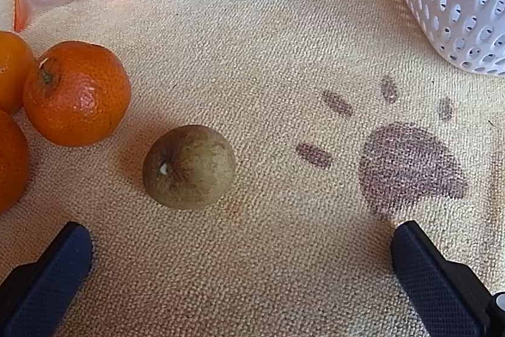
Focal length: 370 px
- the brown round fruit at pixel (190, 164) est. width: 0.028 meters.
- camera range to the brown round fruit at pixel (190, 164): 0.104 meters.
